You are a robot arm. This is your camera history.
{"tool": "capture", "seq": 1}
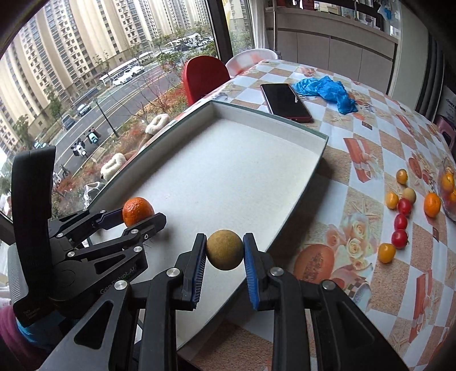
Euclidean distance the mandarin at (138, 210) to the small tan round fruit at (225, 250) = 0.109 m
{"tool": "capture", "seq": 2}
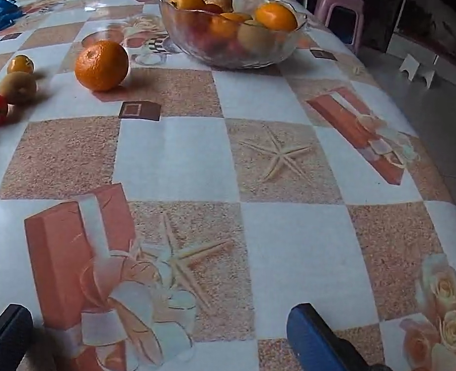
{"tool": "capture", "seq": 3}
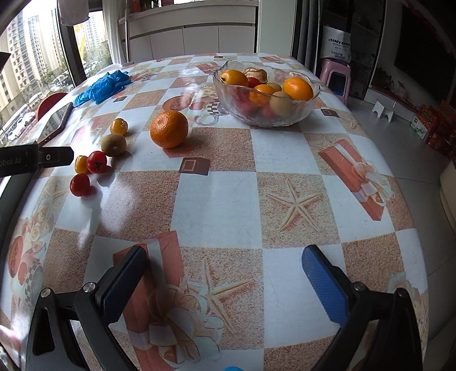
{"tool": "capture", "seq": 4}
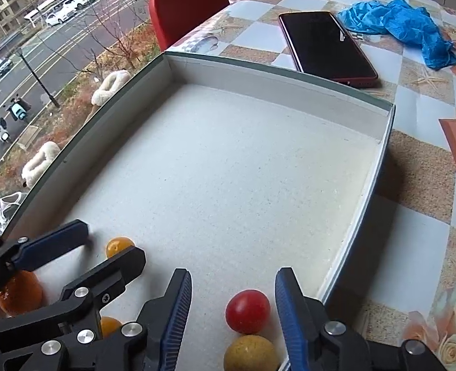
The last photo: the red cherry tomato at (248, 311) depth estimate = 0.121 m
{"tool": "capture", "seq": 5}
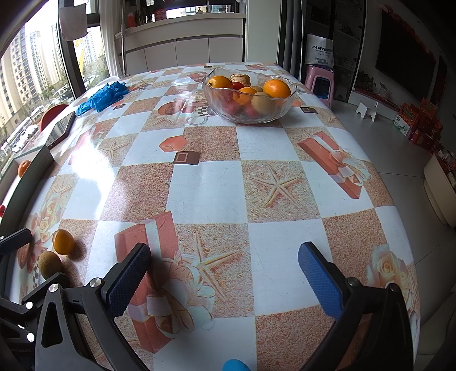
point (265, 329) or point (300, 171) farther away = Point (300, 171)
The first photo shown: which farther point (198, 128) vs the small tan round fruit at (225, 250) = Point (198, 128)
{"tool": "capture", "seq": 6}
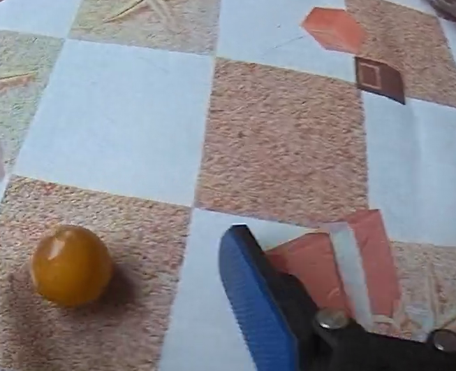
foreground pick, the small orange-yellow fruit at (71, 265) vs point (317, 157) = The small orange-yellow fruit at (71, 265)
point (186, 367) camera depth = 0.119 m
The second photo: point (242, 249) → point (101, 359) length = 0.075 m
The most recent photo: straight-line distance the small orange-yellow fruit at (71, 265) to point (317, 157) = 0.095 m
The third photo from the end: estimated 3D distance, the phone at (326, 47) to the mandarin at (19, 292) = 0.340 m
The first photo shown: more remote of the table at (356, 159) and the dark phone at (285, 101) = The dark phone
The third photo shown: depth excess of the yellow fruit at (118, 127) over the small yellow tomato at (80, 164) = 0.034 m
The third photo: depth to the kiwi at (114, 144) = 0.156 m
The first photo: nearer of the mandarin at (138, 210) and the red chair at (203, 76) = The mandarin
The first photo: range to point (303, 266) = 0.149 m
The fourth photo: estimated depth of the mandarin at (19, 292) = 0.136 m
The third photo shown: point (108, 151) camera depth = 0.155 m
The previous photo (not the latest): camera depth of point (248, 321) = 0.086 m
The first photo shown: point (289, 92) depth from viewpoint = 0.318 m
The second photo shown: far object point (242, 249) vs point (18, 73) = Point (18, 73)
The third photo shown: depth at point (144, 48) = 1.118 m
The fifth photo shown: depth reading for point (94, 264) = 0.102 m
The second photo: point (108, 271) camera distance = 0.114 m
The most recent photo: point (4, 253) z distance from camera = 0.123 m
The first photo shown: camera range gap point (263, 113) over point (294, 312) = 0.187 m
